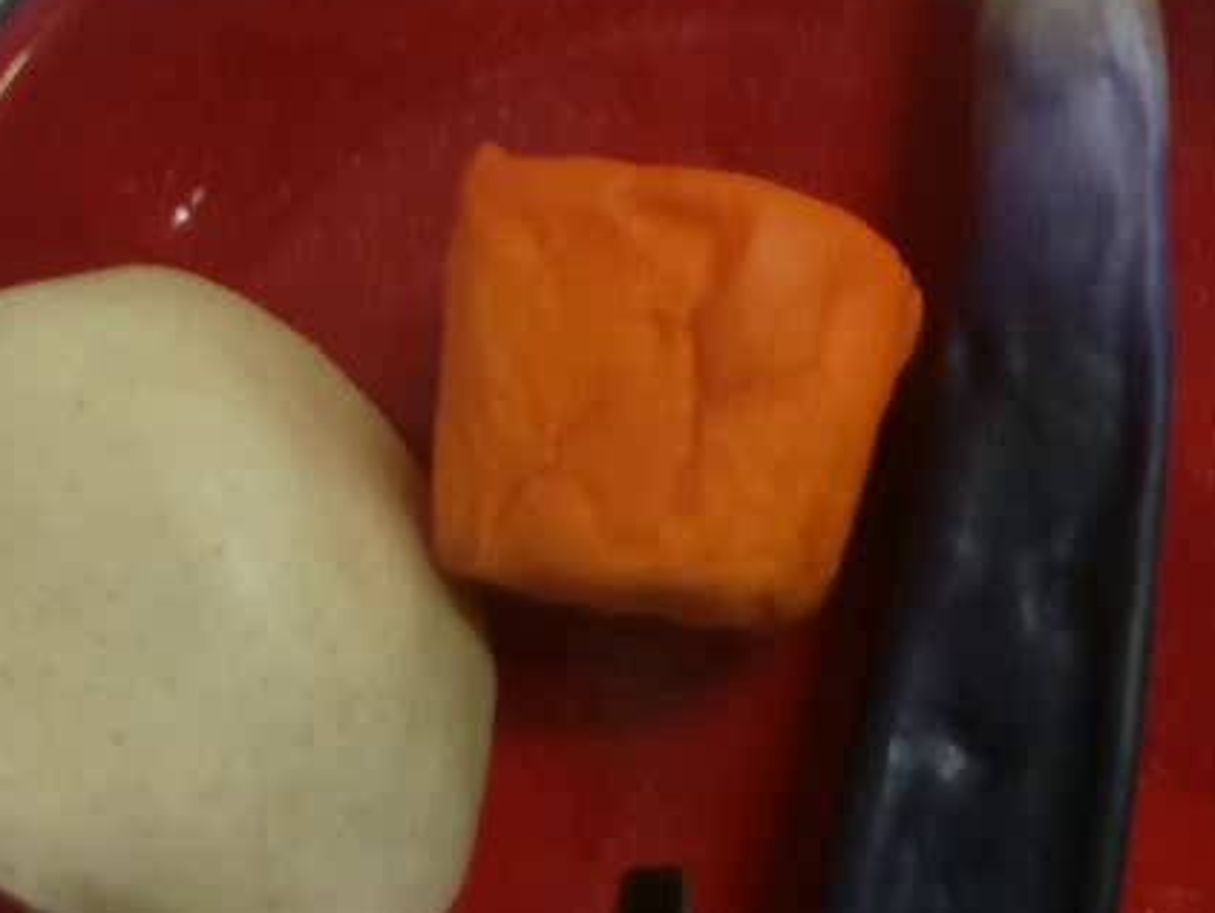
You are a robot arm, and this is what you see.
What is the direct line distance between the potato seen at column 145, row 623 and the eggplant seen at column 1006, row 784?
(a) 168 millimeters (b) 280 millimeters (c) 101 millimeters
-> c
To pick up the orange chunk seen at column 666, row 387, how wide is it across?
(a) 217 millimeters (b) 106 millimeters (c) 25 millimeters (d) 52 millimeters
-> d
The orange chunk seen at column 666, row 387 — depth?
(a) 119 millimeters (b) 199 millimeters (c) 333 millimeters (d) 556 millimeters
-> b
Distance of the potato seen at column 145, row 623 from the lens?
(a) 113 millimeters (b) 65 millimeters (c) 196 millimeters
-> c
